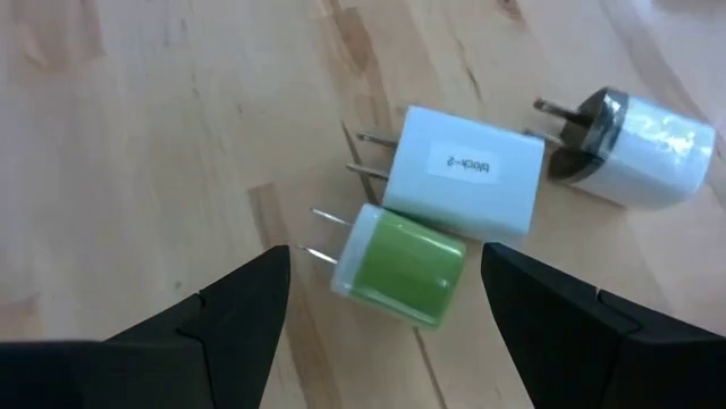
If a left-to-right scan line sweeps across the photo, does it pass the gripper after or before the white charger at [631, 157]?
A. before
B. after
A. before

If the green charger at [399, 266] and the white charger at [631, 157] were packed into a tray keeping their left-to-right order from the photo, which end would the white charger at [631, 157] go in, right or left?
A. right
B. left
A. right

